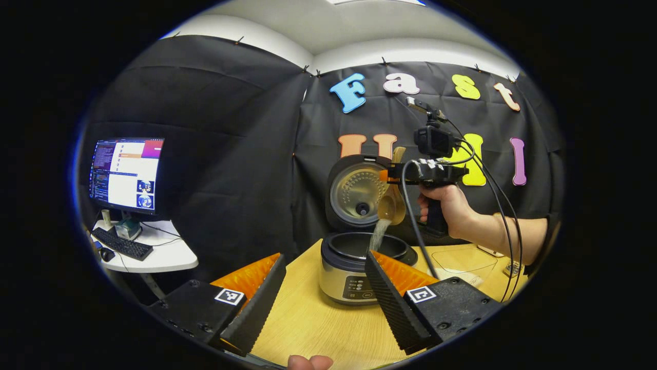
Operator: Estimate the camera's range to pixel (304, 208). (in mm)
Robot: 936 mm
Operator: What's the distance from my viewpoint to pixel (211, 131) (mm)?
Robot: 590 mm
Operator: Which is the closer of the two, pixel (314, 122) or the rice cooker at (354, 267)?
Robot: the rice cooker at (354, 267)
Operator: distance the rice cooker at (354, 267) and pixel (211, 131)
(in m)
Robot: 0.833 m
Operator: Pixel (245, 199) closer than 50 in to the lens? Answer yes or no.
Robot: yes
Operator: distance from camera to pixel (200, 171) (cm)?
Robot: 58.9 cm
